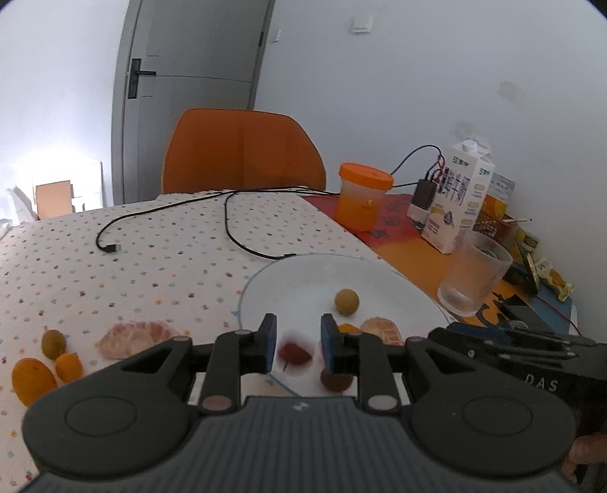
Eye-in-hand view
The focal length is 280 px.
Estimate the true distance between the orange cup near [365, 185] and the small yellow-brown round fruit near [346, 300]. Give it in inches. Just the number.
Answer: 9.7
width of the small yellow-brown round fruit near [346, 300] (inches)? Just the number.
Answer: 1.0
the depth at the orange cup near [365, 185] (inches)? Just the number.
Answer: 18.1
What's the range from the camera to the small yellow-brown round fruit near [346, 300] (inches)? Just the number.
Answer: 11.2
